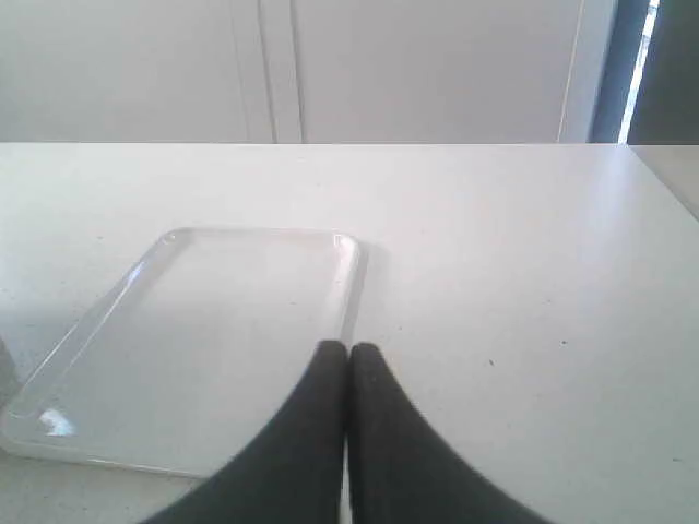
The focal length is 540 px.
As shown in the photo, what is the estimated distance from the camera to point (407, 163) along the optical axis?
2.237 feet

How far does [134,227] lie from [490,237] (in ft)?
1.189

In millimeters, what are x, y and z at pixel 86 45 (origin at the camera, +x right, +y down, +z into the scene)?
(-365, -271, 759)

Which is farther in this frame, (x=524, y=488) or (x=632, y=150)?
(x=632, y=150)

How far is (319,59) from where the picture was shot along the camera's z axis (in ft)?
2.484

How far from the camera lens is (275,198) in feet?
2.003

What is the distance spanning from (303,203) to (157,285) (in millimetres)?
188

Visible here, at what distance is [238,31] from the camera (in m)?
0.711

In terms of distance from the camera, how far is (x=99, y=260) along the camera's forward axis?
1.677 feet

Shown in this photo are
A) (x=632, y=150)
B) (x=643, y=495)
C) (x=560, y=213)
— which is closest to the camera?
(x=643, y=495)

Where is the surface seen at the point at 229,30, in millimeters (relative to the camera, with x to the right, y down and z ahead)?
(-155, -275, 712)

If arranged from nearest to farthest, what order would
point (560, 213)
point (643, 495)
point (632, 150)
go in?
point (643, 495) < point (560, 213) < point (632, 150)

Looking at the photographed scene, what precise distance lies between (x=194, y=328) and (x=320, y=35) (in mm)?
486

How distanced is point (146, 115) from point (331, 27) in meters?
0.299

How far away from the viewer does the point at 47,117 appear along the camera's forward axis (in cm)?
83.5

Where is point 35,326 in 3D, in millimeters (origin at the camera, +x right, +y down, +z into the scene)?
(-245, 69, 426)

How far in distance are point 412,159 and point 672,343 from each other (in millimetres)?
388

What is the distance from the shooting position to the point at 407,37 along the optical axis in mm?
758

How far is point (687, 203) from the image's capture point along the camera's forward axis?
0.545 meters

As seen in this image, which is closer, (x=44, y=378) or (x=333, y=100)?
(x=44, y=378)

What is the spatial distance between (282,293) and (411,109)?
0.451 m

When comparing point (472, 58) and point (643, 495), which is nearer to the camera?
point (643, 495)

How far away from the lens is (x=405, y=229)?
534mm
